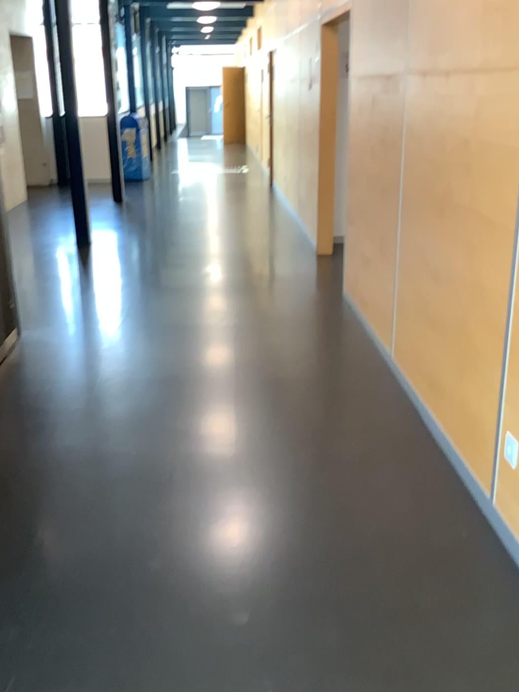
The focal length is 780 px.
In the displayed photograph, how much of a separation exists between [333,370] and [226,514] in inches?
67.3

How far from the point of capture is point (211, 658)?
223 cm

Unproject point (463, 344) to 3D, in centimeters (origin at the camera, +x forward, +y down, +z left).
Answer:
(311, -1, -80)

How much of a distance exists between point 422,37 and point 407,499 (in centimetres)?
207

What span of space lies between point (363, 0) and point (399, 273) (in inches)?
77.0

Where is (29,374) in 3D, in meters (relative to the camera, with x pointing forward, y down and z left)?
(4.47, 0.16, 1.32)

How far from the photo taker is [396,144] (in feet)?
13.5

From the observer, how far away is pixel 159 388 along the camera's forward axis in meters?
4.24

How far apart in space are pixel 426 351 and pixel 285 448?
0.80 metres

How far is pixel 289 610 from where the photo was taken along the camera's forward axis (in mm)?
2438

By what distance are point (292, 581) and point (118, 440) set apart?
1.35m

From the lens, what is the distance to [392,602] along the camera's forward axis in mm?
2472

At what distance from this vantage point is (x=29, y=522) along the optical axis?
2.94 metres

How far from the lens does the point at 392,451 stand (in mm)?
3513

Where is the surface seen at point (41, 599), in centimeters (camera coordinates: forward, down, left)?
(249, 81, 70)

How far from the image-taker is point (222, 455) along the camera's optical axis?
11.4 feet

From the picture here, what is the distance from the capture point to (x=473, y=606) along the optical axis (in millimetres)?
2451
